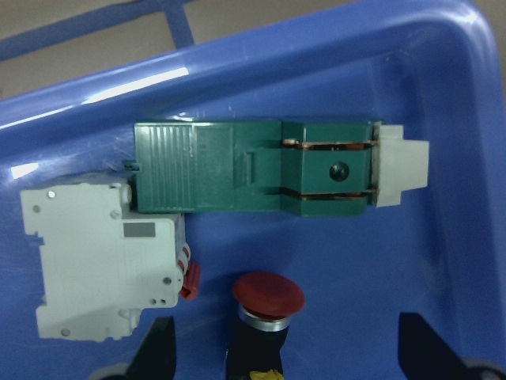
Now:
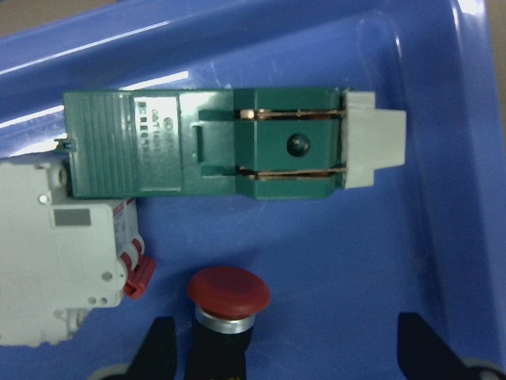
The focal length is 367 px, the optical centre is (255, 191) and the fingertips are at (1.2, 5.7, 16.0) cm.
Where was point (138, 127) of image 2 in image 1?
[198, 152]
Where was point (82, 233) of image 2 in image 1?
[147, 244]
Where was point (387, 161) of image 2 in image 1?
[413, 184]
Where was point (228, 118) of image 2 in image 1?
[276, 146]
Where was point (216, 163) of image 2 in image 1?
[264, 184]
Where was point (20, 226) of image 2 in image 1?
[94, 236]
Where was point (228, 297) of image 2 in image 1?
[269, 299]
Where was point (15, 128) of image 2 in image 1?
[80, 149]
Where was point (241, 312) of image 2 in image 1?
[279, 313]
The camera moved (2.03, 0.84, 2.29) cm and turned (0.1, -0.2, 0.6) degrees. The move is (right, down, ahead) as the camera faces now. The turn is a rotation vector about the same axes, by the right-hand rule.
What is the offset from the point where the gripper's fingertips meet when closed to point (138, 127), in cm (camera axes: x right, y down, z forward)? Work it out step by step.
Match in image 1: (198, 152)
Lens distortion: small
Without the rotation = (198, 152) rotated by (-0.1, 0.2, -0.6) degrees = (199, 153)
Parallax in x = 199 − 138 = 61 px
Pixels from centre = 199 − 255 = -56 px
Depth = (focal length × move right − pixels from centre × move ahead) / parallax = (367 × 2.03 − (-56) × 2.29) / 61 = (745.01 − (-128.24)) / 61 = 873.25 / 61 = 14.3 cm
Right of the camera = (x − centre x) × depth / focal length = (138 − 255) × 14.3 / 367 = -4.6 cm
Down from the camera = (y − centre y) × depth / focal length = (127 − 191) × 14.3 / 367 = -2.5 cm
From the fingertips = (right, down, depth) − fingertips = (-4.6, -2.5, 14.3) − (1.2, 5.7, 16.0) = (-5.8, -8.2, -1.7) cm
Is that point where the fingertips would close? no
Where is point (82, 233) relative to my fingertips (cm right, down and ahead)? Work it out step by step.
Match in image 1: (147, 244)
Lens distortion: small
Without the rotation = (147, 244) rotated by (-0.1, 0.2, -0.6) degrees = (149, 246)
Parallax in x = 149 − 82 = 67 px
Pixels from centre = 149 − 255 = -106 px
Depth = (focal length × move right − pixels from centre × move ahead) / parallax = (367 × 2.03 − (-106) × 2.29) / 67 = (745.01 − (-242.74)) / 67 = 987.75 / 67 = 14.7 cm
Right of the camera = (x − centre x) × depth / focal length = (82 − 255) × 14.7 / 367 = -6.9 cm
Down from the camera = (y − centre y) × depth / focal length = (233 − 191) × 14.7 / 367 = 1.7 cm
From the fingertips = (right, down, depth) − fingertips = (-6.9, 1.7, 14.7) − (1.2, 5.7, 16.0) = (-8.1, -4.0, -1.3) cm
Is that point where the fingertips would close? no
